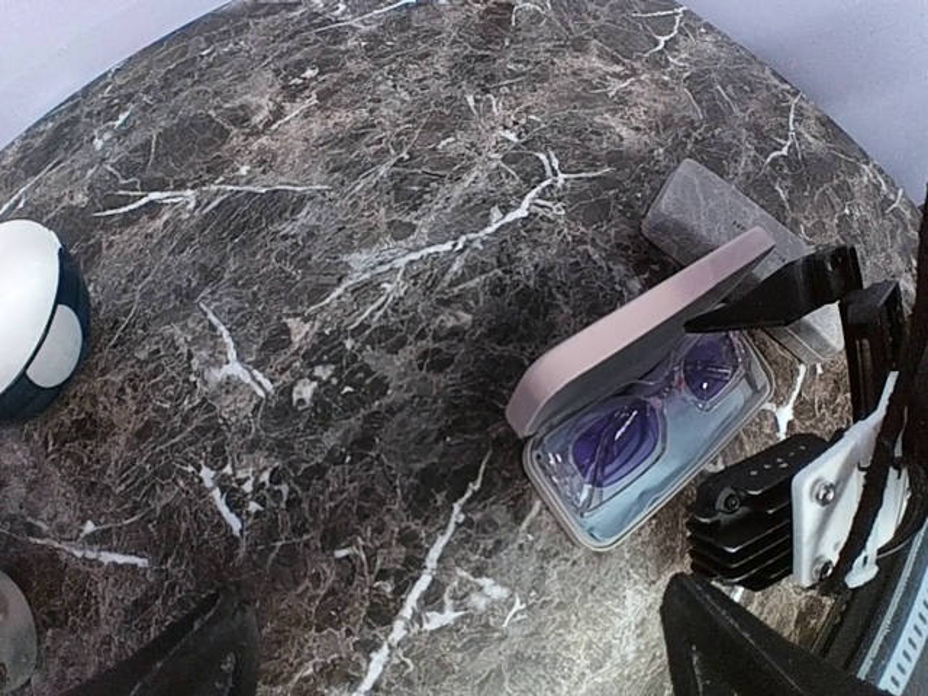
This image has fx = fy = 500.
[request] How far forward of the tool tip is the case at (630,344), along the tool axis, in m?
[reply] approximately 0.106 meters
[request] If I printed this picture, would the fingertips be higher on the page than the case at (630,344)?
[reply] no
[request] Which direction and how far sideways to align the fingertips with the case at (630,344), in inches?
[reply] right 2.6 inches
